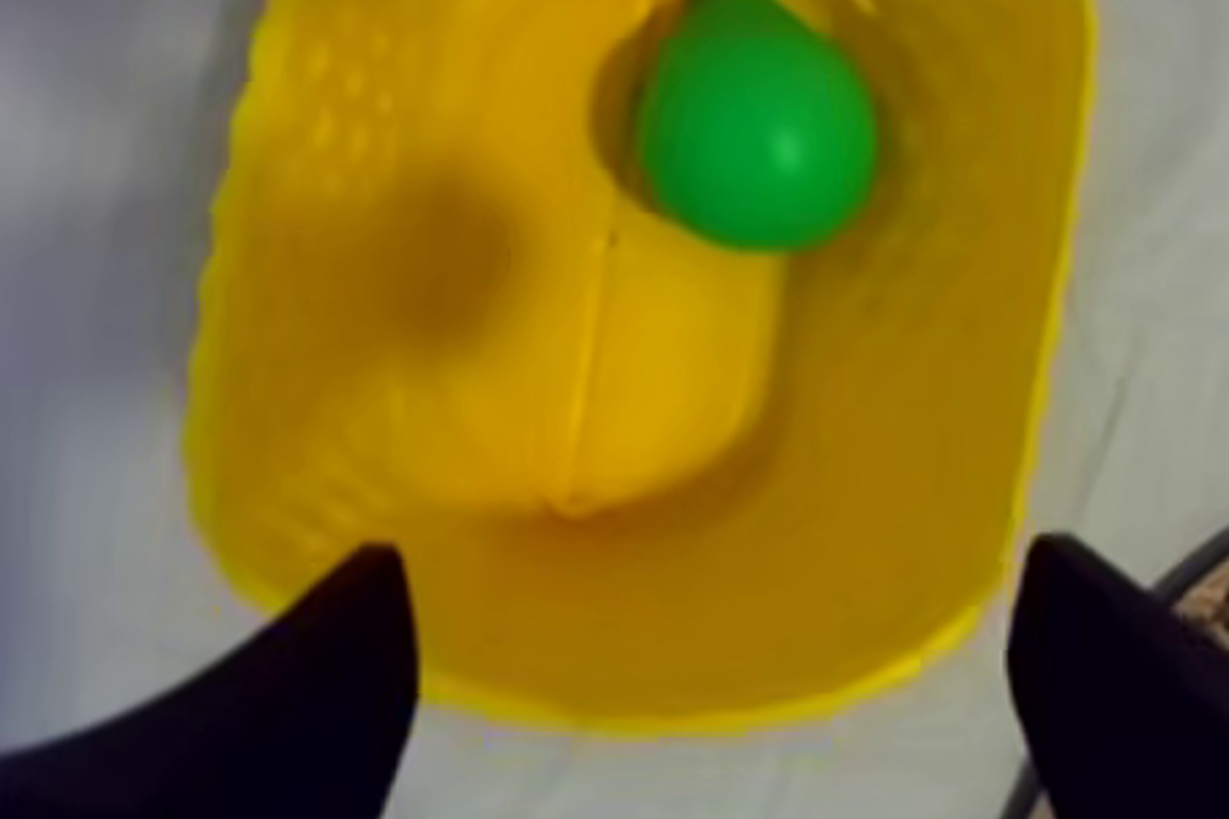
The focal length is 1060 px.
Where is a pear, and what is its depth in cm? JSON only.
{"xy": [755, 118], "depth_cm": 26.3}
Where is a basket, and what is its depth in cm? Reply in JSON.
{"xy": [331, 274], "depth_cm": 26.7}
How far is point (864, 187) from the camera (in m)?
0.283
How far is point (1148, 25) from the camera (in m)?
0.348
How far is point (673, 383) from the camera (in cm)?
32.8
